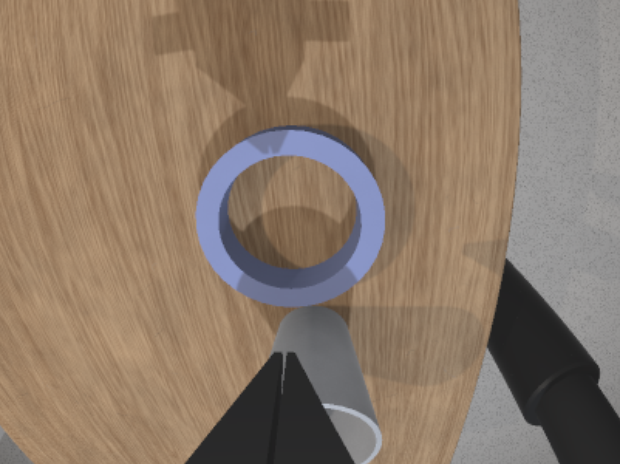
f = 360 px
What is the depth value of the roll of tape at pixel (274, 277) (inches)?
The picture puts the roll of tape at pixel (274, 277) at a depth of 8.4 inches.
How far must the arm move sideways so the gripper is aligned with the cup at pixel (333, 375) (inches)?
The TCP must translate sideways to align with the cup at pixel (333, 375), by 0.8 inches right.
Is the roll of tape at pixel (274, 277) leftward or rightward of the gripper?
To bring the tool in line with the roll of tape at pixel (274, 277), nudge it left.
